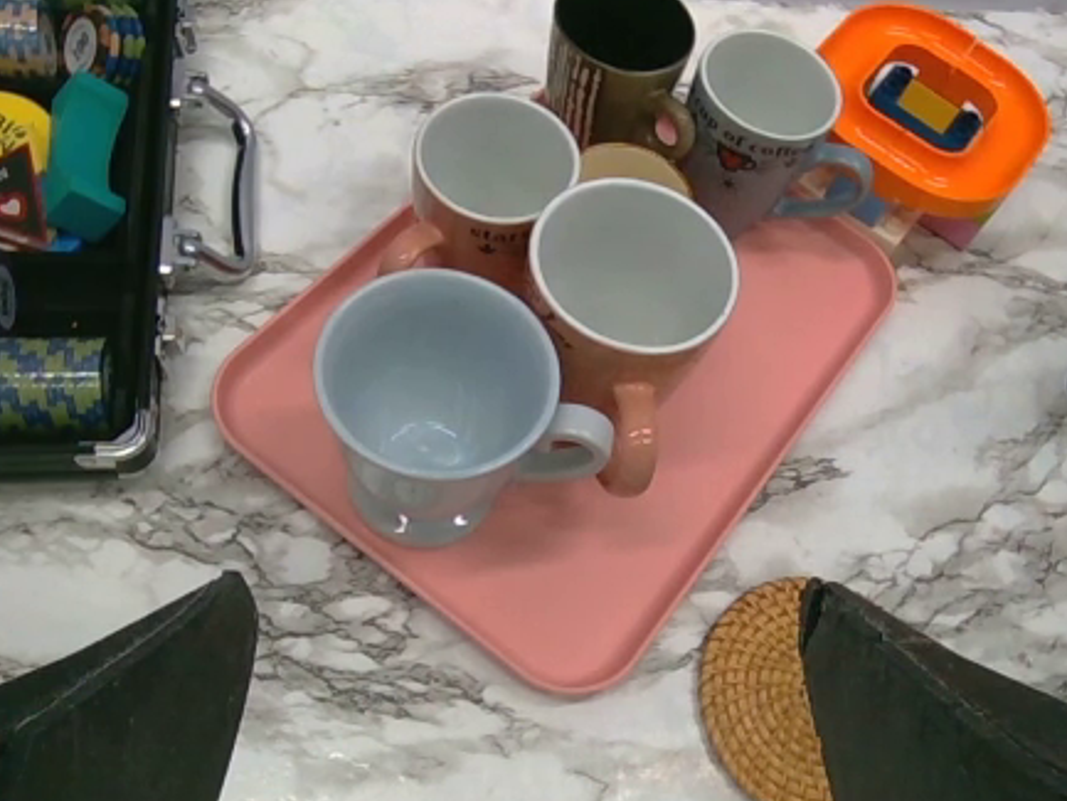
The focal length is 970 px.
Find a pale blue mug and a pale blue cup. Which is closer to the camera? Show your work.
Pale blue mug: at (765, 102), depth ≈ 46.2 cm
Pale blue cup: at (437, 373), depth ≈ 38.6 cm
Depths: 38.6 < 46.2
Closer: pale blue cup
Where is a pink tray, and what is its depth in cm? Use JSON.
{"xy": [572, 573], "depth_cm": 42.1}
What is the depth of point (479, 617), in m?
0.405
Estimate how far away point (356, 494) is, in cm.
40.7
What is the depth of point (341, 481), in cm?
41.8
